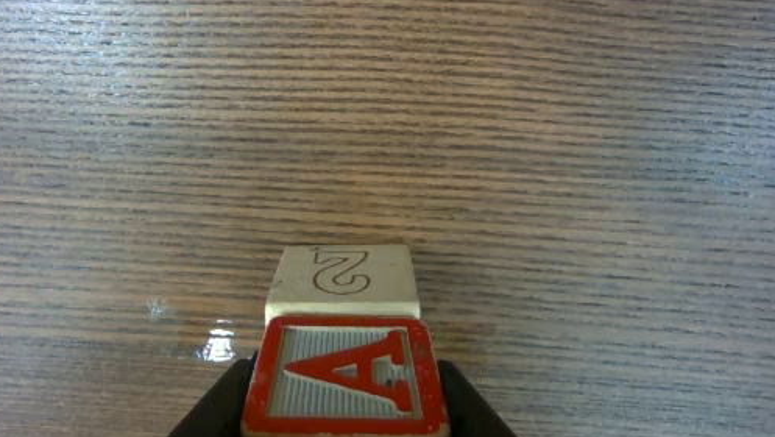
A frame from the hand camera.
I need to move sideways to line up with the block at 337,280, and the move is 0.2 cm left.
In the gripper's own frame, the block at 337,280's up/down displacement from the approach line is 1.1 cm up.
